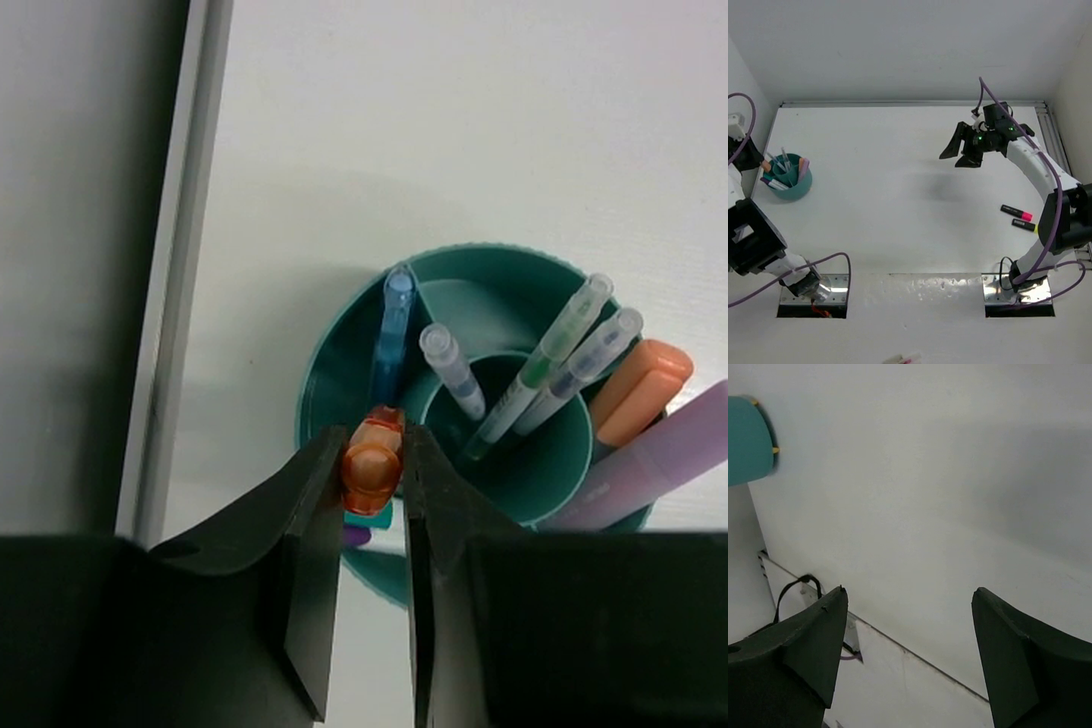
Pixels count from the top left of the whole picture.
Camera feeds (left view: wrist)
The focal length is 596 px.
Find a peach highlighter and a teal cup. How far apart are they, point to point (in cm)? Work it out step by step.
Peach highlighter: at (636, 386), depth ≈ 22.1 cm
Teal cup: at (324, 372), depth ≈ 22.7 cm
Offset in the image plane ≈ 11.7 cm
Depth offset = 22.7 − 22.1 = 0.6 cm
Total distance = √(offset in the image plane² + depth offset²) = √(11.7² + 0.6²) = 11.7 cm
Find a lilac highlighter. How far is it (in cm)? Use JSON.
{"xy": [680, 449], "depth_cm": 21.4}
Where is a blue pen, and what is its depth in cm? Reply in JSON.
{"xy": [392, 325], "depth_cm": 21.6}
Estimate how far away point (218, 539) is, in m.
0.076
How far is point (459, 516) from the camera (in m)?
0.086
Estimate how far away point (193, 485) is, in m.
0.309
